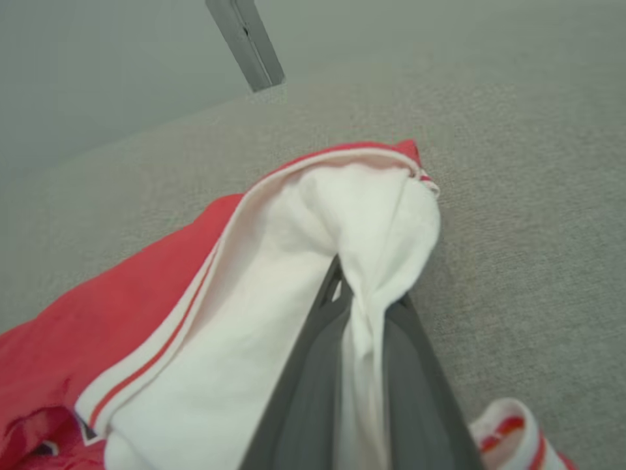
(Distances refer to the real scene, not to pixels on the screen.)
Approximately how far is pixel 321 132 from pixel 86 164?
273 millimetres

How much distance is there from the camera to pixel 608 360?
0.355 feet

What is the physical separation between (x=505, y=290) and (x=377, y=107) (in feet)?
0.565

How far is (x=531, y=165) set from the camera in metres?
0.168

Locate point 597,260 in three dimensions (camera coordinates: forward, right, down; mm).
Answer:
(128, 127, 12)

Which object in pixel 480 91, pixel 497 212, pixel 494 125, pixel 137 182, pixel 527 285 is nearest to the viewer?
pixel 527 285

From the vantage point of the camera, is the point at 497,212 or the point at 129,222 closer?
the point at 497,212

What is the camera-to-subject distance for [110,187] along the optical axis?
1.004 feet

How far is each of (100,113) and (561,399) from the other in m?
0.834

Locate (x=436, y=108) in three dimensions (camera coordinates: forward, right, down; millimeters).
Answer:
(224, 89, -91)

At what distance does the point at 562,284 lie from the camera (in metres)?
0.128

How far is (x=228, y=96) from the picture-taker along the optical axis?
26.19 inches

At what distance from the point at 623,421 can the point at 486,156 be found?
14.1cm

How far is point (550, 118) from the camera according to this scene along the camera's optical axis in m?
0.185

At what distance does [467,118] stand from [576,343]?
15.3 cm

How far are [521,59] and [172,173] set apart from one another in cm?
29.7

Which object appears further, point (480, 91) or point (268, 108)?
point (268, 108)

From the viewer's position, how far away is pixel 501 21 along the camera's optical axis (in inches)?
11.00

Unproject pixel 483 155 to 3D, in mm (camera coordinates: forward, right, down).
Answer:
(183, 103, -48)

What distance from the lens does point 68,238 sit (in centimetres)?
27.5

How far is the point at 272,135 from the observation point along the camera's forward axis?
269mm

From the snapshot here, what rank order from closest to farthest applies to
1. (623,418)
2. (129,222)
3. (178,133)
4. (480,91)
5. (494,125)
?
(623,418) → (494,125) → (480,91) → (129,222) → (178,133)

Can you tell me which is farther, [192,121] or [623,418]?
[192,121]
